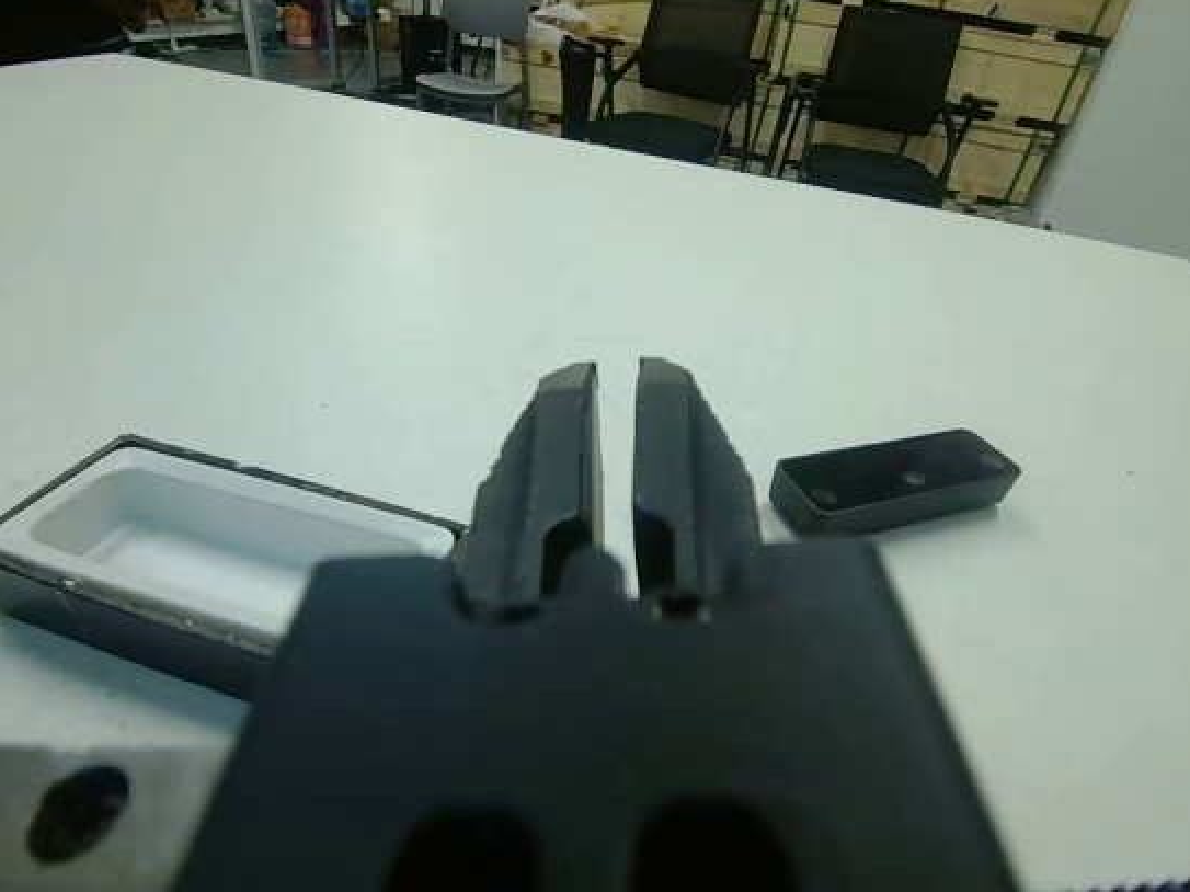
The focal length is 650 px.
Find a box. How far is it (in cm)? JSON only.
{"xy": [161, 553], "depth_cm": 16.5}
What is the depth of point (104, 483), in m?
0.167
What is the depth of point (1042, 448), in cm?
28.0
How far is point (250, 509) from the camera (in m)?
0.166
